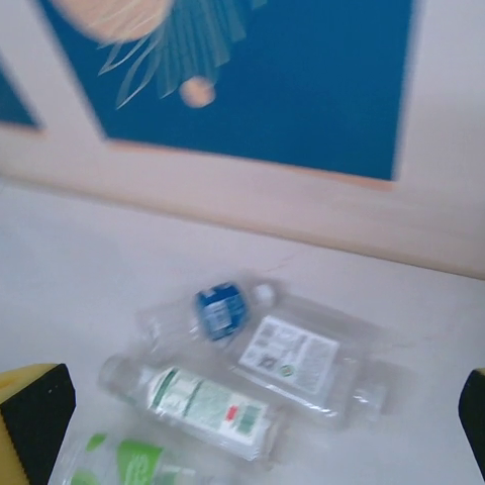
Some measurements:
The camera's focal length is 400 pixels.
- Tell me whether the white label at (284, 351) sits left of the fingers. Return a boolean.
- false
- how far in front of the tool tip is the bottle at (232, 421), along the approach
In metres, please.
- about 0.174 metres
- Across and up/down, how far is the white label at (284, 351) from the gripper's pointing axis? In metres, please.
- 0.020 metres right; 0.210 metres down
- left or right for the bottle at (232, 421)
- left
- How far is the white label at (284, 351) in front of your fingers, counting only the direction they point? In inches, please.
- about 9.6 inches
